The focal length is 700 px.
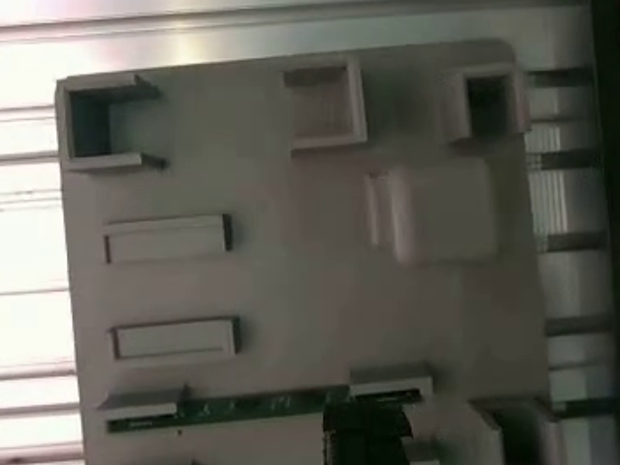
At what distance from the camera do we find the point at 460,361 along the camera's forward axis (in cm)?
33.0

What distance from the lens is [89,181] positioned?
0.323 metres

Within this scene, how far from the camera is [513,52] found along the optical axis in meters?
0.326

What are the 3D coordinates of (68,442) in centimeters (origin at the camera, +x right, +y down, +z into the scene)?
(-11.3, 9.8, 33.8)

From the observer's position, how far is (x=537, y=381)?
33.1 centimetres

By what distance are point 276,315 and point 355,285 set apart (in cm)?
3.9

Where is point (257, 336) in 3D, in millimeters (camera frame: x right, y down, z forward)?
(-24, 47, 327)

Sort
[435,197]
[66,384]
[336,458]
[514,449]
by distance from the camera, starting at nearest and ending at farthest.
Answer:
[336,458], [435,197], [514,449], [66,384]

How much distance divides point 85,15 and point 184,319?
5.97 inches

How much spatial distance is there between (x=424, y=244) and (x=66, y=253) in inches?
8.04

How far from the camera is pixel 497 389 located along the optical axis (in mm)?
331

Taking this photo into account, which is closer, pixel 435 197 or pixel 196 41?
pixel 435 197

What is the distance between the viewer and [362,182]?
32.4cm

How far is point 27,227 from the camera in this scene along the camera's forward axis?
1.091ft

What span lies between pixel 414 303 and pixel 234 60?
0.140 meters

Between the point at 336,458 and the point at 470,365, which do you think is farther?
the point at 470,365

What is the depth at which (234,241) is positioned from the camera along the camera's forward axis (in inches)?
12.76

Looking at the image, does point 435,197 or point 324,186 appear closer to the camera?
point 435,197

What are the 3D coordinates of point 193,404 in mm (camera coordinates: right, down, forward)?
(-52, 76, 323)

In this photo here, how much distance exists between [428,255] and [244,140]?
0.506 feet

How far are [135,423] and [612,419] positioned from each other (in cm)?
22.0

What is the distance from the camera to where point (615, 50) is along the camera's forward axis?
0.310m

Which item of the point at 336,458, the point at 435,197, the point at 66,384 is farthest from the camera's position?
the point at 66,384
